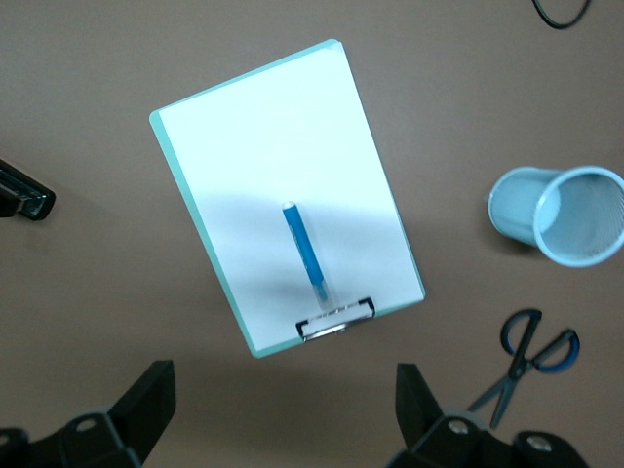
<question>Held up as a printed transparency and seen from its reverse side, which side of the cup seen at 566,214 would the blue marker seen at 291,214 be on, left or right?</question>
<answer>right</answer>
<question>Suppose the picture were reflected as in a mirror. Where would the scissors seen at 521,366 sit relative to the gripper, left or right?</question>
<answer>left</answer>
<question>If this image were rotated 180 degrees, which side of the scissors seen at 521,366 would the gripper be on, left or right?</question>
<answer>right</answer>
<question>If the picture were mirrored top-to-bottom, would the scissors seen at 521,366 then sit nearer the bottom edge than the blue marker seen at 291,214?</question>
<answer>no</answer>
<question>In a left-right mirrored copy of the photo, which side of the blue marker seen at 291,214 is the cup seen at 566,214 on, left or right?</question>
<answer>left</answer>
